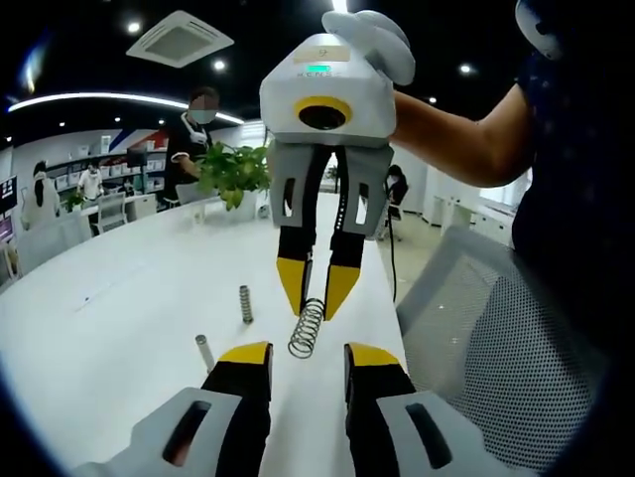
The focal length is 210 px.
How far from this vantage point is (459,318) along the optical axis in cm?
21.2

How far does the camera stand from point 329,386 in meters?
0.189

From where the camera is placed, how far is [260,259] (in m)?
0.481

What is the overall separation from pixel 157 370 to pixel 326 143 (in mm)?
294

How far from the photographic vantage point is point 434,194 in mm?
4086

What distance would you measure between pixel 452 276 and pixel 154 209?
11.752 feet

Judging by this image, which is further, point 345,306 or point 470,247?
point 345,306

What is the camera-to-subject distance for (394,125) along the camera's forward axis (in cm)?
9.9

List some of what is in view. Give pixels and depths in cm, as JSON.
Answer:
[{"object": "plain pin", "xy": [204, 350], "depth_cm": 16.6}]

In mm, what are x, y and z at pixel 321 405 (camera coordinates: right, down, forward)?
(8, 158, 165)

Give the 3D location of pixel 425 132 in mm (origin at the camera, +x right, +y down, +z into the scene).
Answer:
(134, -137, 200)

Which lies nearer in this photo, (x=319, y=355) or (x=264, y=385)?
(x=264, y=385)

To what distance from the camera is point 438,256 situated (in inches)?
10.98

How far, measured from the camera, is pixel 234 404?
0.053 m

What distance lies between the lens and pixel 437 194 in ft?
13.053

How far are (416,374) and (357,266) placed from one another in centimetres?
21.6

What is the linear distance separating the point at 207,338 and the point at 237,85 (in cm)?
464.3

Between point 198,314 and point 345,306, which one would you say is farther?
point 345,306
